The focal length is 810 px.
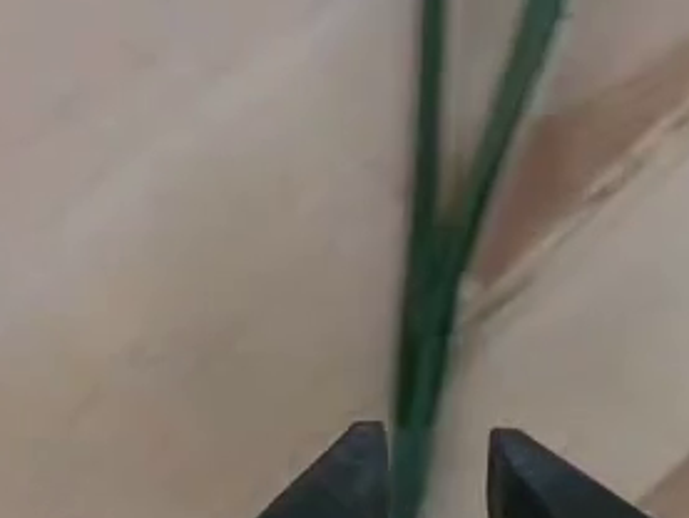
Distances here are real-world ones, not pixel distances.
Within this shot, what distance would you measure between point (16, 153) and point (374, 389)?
63mm

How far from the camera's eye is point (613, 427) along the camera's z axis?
129 millimetres

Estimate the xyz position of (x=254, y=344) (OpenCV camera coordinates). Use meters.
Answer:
(-0.014, 0.013, 0.123)

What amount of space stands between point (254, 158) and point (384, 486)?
0.053m

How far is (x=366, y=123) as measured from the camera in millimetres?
124

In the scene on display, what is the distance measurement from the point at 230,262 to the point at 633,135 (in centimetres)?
6.6

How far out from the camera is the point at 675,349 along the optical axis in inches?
5.12

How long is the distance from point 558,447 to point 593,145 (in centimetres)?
4.9

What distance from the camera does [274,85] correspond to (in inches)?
4.83

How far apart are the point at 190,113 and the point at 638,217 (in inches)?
2.82

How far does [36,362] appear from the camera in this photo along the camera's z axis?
12.0 cm

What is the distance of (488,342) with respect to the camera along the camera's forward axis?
0.127 metres

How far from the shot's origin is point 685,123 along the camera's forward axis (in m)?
0.129

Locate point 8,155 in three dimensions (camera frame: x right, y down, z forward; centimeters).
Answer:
(-4.8, -1.5, 11.9)

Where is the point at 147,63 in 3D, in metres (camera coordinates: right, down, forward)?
(-0.028, -0.028, 0.121)

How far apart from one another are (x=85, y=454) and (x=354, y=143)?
0.062 meters

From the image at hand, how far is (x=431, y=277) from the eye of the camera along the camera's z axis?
0.412 ft

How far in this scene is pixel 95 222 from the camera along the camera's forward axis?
4.74 inches
